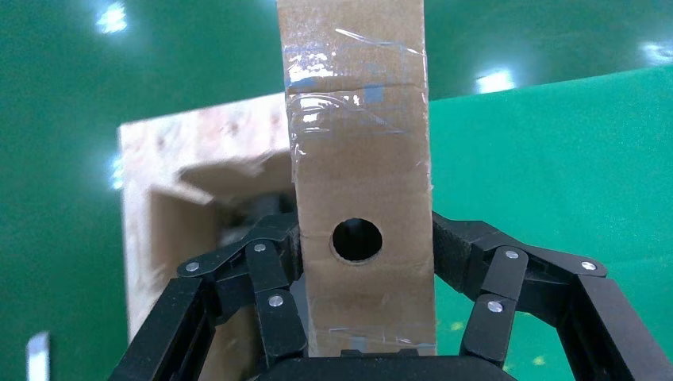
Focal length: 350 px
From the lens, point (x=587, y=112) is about 24.5 inches away.
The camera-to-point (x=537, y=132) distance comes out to 24.4 inches.
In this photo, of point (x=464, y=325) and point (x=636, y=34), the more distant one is point (x=636, y=34).
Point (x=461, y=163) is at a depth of 24.2 inches.
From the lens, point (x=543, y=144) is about 24.2 inches away.
